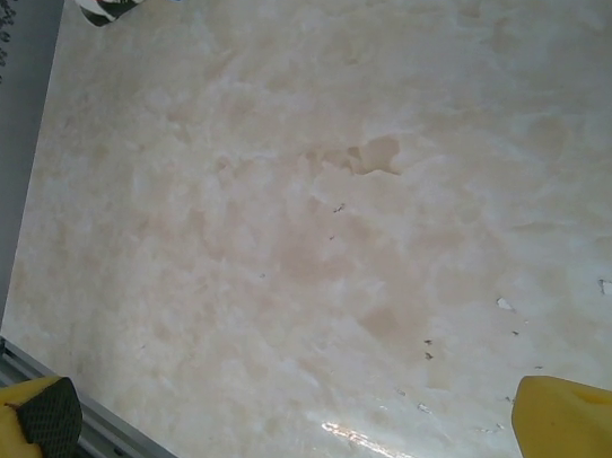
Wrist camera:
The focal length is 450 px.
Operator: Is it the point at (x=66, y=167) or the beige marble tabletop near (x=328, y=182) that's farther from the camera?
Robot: The more distant is the point at (x=66, y=167).
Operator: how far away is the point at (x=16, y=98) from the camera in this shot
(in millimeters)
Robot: 627 millimetres.
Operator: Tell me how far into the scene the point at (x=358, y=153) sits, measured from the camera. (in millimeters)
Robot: Approximately 320 millimetres.
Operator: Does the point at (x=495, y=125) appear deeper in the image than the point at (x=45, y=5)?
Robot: No
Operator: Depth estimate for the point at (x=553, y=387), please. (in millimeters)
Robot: It's about 84 millimetres away.
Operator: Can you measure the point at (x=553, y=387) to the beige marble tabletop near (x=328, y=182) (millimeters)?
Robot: 257 millimetres
